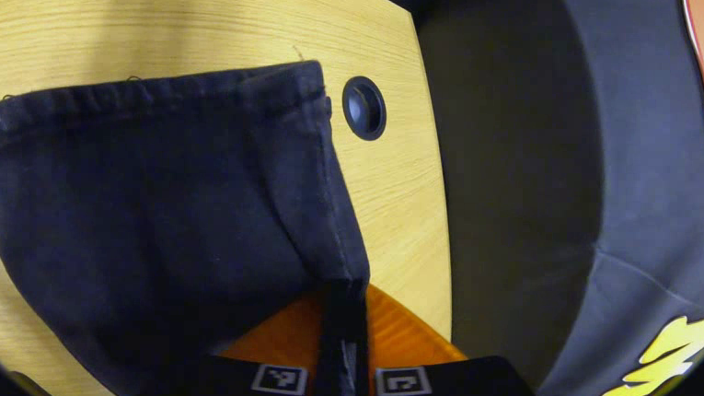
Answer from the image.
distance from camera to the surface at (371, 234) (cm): 22.5
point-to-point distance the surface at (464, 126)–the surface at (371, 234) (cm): 17.7
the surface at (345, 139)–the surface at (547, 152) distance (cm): 19.1
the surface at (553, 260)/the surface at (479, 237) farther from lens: surface at (479, 237)
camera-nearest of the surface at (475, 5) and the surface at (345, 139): surface at (345, 139)
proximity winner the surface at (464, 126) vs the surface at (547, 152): surface at (547, 152)
